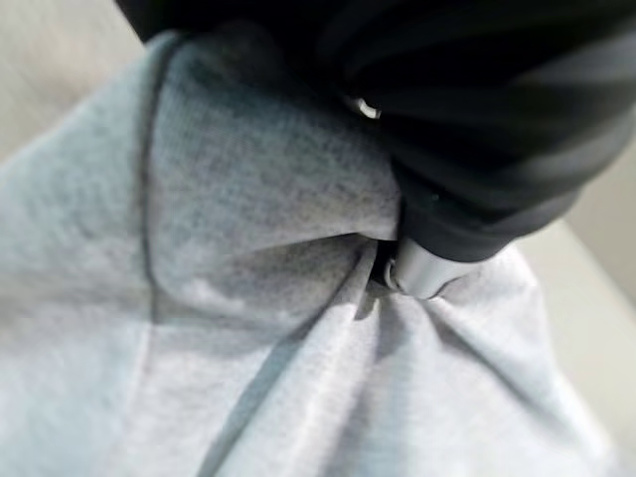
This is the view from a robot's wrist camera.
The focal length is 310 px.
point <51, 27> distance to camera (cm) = 10.1
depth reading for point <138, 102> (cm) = 6.8
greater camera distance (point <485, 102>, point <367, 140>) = point <367, 140>
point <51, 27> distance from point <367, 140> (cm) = 11.6
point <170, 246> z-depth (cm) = 8.3
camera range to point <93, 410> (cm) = 8.5
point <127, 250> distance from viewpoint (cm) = 8.3
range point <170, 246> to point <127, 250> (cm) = 1.1
